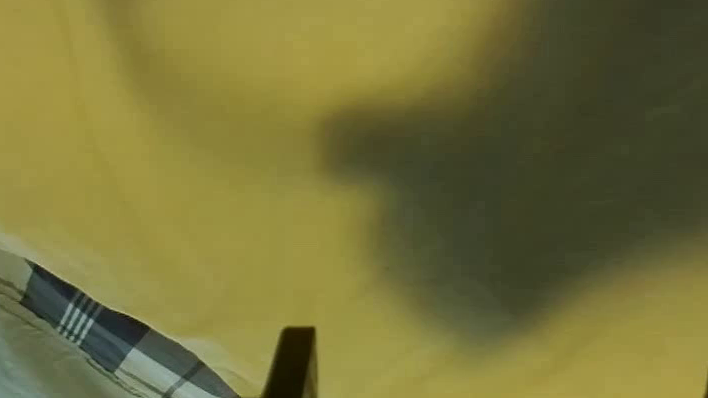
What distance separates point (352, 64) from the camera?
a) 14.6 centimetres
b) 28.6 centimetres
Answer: b
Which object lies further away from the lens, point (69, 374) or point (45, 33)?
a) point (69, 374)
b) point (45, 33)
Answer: a
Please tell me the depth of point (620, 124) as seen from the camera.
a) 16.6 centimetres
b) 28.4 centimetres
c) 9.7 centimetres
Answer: b
